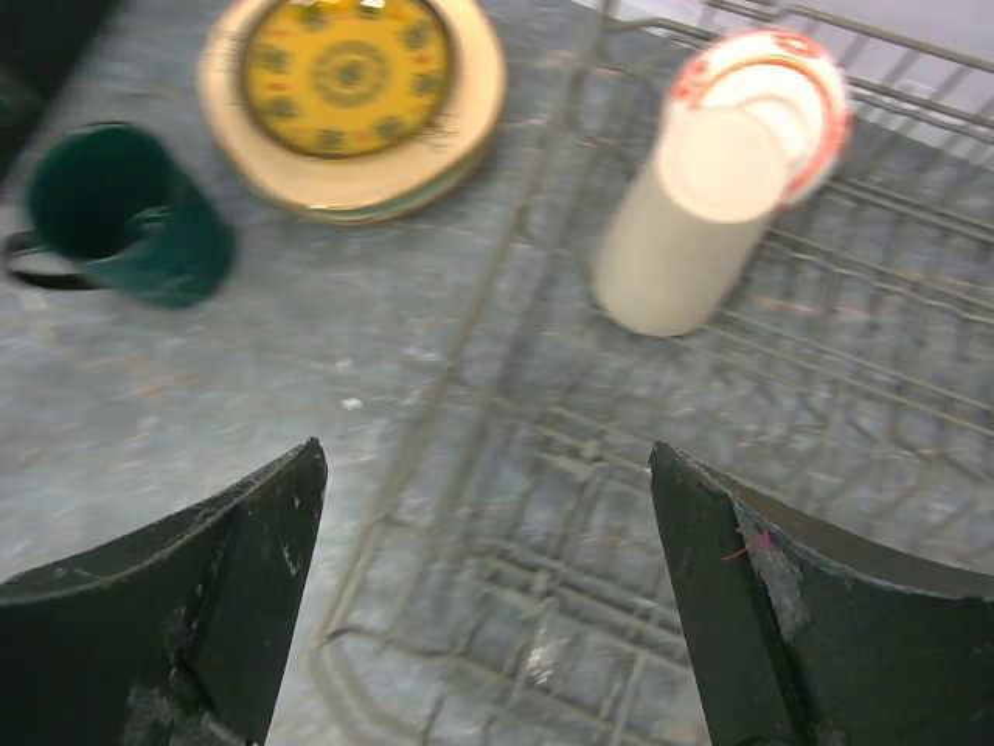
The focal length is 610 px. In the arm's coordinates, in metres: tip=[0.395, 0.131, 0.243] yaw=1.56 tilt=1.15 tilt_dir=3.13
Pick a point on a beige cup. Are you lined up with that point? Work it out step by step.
Beige cup: at (688, 224)
Where the gripper would land if lowered vertically: (491, 515)
Offset right in the image ≈ 0.093 m
Offset up in the image ≈ 0.121 m
Image right, in the arm's axes = (cos(yaw), sin(yaw)) = (cos(1.56), sin(1.56)) = (0.011, 1.000)
Image up, in the arm's axes = (-sin(yaw), cos(yaw)) = (-1.000, 0.011)
Move = offset right × image right + offset up × image up = 0.093 × (0.011, 1.000) + 0.121 × (-1.000, 0.011) = (-0.120, 0.094) m
New position = tip + move = (0.395, 0.131) + (-0.120, 0.094) = (0.275, 0.225) m
Distance to move = √((-0.120)² + 0.094²) = 0.152 m
Lined up (within 0.02 m)? 0.152 ≥ 0.02, so no
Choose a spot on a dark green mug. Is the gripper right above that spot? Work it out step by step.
Dark green mug: at (115, 209)
Where the gripper would land if lowered vertically: (491, 515)
Offset right in the image ≈ -0.243 m
Offset up in the image ≈ 0.194 m
Image right, in the arm's axes = (cos(yaw), sin(yaw)) = (cos(1.56), sin(1.56)) = (0.011, 1.000)
Image up, in the arm's axes = (-sin(yaw), cos(yaw)) = (-1.000, 0.011)
Move = offset right × image right + offset up × image up = -0.243 × (0.011, 1.000) + 0.194 × (-1.000, 0.011) = (-0.197, -0.241) m
New position = tip + move = (0.395, 0.131) + (-0.197, -0.241) = (0.198, -0.110) m
Distance to move = √((-0.197)² + (-0.241)²) = 0.311 m
Lined up (within 0.02 m)? 0.311 ≥ 0.02, so no
